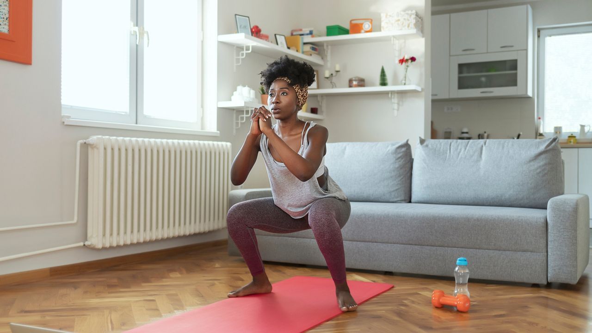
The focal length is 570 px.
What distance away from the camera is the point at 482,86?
20.6 ft

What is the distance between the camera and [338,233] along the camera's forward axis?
2.33 metres

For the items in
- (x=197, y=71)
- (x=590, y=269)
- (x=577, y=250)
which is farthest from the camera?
(x=197, y=71)

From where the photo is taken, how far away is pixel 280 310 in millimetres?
2375

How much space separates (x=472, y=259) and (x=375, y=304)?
737 millimetres

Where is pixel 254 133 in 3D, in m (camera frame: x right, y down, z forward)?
(-0.18, -0.14, 2.45)

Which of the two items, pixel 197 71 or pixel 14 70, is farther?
pixel 197 71

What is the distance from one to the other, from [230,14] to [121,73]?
117cm

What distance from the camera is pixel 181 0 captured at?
424 centimetres

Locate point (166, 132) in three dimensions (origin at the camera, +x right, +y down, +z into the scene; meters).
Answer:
(-0.88, -0.24, 3.90)

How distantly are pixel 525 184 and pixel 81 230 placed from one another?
2574mm

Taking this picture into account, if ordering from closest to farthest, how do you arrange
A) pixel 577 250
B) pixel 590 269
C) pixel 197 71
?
1. pixel 577 250
2. pixel 590 269
3. pixel 197 71

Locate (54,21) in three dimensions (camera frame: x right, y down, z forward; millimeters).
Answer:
(-1335, -800, 3158)

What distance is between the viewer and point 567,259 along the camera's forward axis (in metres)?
2.78

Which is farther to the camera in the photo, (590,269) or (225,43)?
(225,43)

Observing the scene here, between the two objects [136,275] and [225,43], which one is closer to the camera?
[136,275]

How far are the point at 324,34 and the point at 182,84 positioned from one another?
1778 mm

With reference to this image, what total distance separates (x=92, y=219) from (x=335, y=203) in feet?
5.20

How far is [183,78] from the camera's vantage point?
4.26m

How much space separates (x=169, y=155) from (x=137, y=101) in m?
0.45

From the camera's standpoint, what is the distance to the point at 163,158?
3.70 meters

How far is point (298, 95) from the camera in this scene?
8.23 feet

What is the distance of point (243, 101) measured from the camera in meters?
4.24
